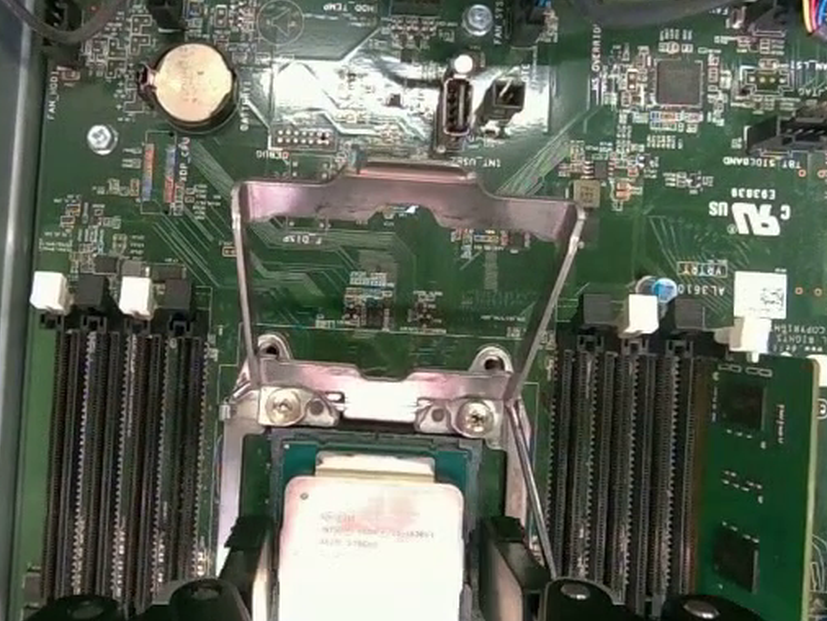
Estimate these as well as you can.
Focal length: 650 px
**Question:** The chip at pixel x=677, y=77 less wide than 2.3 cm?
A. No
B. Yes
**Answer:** B. Yes

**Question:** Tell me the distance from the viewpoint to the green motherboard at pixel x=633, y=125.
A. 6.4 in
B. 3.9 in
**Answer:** A. 6.4 in

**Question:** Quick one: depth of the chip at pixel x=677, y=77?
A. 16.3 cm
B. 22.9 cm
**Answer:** A. 16.3 cm

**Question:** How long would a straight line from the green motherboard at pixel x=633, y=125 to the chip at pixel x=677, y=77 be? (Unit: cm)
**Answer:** 1.7 cm.

